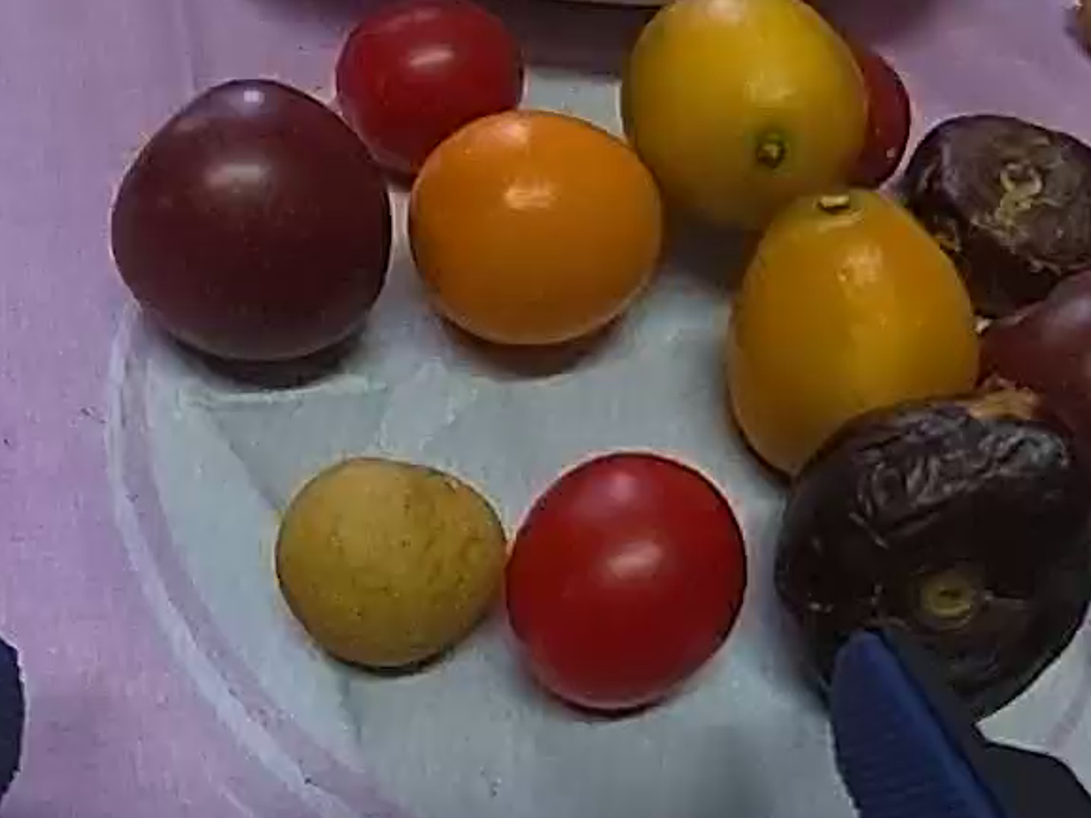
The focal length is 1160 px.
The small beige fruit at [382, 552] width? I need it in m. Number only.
0.027
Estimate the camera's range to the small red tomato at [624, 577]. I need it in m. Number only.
0.128
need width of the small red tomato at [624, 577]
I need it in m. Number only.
0.030
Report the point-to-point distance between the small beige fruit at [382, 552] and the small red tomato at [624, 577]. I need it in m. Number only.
0.028
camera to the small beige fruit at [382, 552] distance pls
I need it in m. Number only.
0.130
